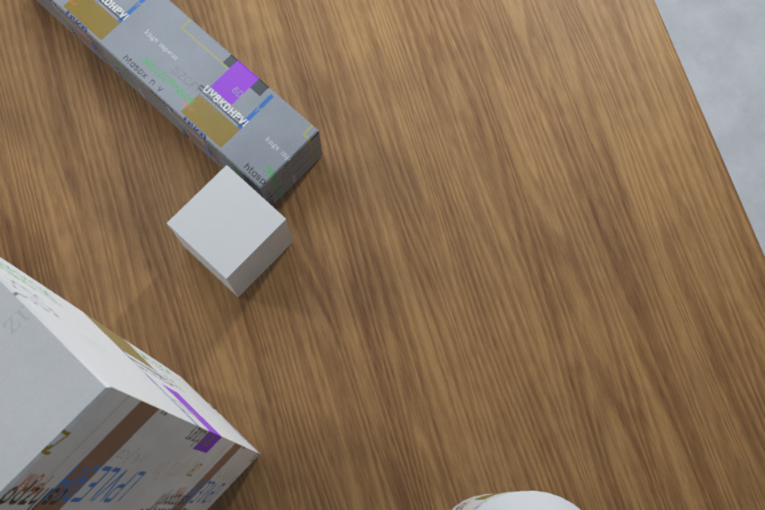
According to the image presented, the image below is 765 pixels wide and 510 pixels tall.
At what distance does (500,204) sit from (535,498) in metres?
0.213

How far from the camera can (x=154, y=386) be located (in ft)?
1.017

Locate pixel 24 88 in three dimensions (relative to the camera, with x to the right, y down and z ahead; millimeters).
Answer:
(-210, -98, 543)

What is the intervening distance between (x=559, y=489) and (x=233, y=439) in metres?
0.181

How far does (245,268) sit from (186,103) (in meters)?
0.097

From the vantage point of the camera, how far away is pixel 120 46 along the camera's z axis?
510 millimetres

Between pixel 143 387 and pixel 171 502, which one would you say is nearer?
pixel 143 387

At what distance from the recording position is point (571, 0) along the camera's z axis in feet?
1.843

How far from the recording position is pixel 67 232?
0.521 meters

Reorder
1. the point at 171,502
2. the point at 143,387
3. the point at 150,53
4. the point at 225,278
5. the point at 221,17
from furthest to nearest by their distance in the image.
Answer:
the point at 221,17
the point at 150,53
the point at 225,278
the point at 171,502
the point at 143,387

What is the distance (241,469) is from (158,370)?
0.361 feet

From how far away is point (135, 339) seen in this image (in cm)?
50.5

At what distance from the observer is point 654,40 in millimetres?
555

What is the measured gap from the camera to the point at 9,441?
0.682 feet

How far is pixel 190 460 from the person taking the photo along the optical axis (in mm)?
351

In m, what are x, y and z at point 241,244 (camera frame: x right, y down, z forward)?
(-0.072, -0.006, 0.475)
